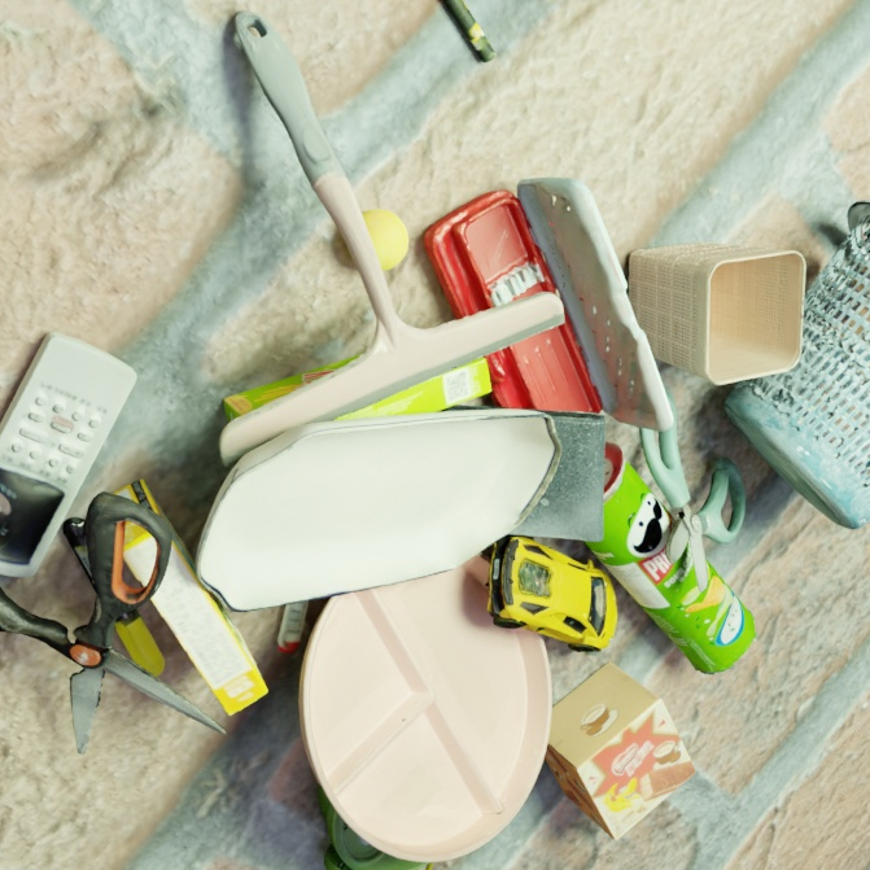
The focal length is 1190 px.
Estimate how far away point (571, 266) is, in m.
0.789
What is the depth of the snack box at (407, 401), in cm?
78.3
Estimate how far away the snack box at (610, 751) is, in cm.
99.9
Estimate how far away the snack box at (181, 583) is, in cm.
75.9
